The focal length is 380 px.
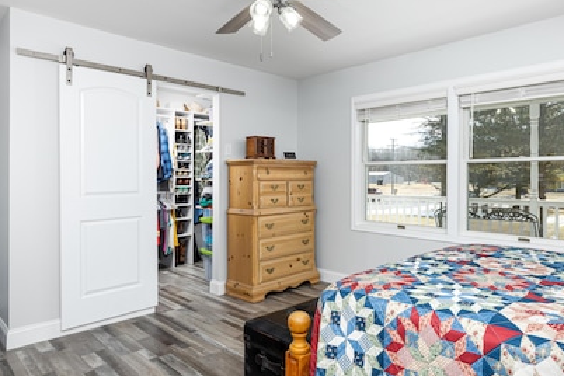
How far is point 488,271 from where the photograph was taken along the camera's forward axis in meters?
1.89

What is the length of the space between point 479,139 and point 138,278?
3.39m

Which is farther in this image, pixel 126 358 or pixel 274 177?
pixel 274 177

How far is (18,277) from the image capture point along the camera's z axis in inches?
120

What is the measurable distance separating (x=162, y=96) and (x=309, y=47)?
272 centimetres

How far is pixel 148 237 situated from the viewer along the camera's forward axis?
3.67 meters

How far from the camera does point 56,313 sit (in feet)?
10.5

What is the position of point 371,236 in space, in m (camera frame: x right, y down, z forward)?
(0.99, 0.53, 4.17)

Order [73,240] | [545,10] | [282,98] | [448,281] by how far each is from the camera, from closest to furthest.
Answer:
[448,281] < [545,10] < [73,240] < [282,98]

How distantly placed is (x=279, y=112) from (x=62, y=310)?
3.02m

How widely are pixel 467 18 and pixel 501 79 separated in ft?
2.05

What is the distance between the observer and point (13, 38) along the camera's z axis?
117 inches

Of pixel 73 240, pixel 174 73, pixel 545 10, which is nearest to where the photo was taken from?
pixel 545 10

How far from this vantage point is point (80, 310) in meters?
3.28

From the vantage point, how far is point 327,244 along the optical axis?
4.62 m

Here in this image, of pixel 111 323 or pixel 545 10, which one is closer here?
pixel 545 10

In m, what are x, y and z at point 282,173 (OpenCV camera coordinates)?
(0.02, -0.17, 4.24)

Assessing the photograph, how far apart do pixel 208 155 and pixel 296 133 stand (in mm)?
1312

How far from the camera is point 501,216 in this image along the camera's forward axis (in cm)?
332

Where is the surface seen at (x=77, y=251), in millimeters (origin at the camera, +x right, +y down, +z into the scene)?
(-1652, 517, 3258)

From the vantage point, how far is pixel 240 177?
413cm

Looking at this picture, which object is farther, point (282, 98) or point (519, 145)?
point (282, 98)

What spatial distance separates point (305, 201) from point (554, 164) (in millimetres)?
2499
